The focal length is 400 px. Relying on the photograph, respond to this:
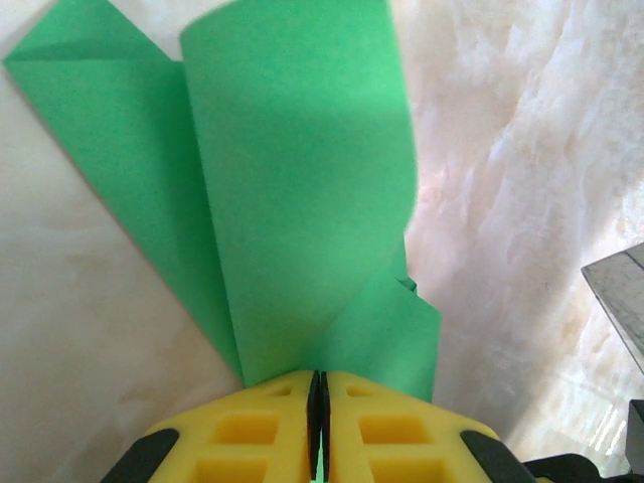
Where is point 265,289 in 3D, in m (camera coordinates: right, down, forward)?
(-0.010, 0.009, 0.079)

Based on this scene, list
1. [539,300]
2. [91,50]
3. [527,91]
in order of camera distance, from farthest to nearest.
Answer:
[539,300] → [527,91] → [91,50]

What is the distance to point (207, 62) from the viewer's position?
0.066 metres

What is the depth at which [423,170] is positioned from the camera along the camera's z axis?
0.109 m

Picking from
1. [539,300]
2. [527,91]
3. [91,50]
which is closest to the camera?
[91,50]

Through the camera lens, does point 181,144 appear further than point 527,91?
No

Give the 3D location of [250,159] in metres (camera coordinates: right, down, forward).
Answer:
(-0.012, -0.015, 0.072)

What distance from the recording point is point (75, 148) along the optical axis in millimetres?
61

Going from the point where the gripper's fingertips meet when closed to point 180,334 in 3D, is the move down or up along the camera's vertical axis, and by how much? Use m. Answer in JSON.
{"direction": "up", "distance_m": 0.017}

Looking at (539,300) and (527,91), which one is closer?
(527,91)

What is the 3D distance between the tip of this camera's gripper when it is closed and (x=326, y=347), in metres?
0.010

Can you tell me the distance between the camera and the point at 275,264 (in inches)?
3.09

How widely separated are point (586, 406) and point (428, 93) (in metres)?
0.201

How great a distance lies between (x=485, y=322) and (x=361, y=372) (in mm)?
61

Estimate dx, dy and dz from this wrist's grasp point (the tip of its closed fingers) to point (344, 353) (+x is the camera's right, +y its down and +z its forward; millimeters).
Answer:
(6, -8, 3)

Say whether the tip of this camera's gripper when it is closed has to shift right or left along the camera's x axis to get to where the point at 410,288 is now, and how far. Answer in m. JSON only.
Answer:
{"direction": "right", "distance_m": 0.025}

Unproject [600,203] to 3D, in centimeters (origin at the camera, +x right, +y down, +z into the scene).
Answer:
(13.5, -2.0, 18.6)

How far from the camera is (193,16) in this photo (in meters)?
0.069

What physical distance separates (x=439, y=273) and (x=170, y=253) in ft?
0.262

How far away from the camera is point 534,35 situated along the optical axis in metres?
0.135

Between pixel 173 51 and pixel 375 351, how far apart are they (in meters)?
0.081

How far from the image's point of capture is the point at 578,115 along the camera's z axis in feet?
0.529

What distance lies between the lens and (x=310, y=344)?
0.089m

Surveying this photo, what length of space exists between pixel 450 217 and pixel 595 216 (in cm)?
11.3

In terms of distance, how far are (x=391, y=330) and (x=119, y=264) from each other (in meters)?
0.069

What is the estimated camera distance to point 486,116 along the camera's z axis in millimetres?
124
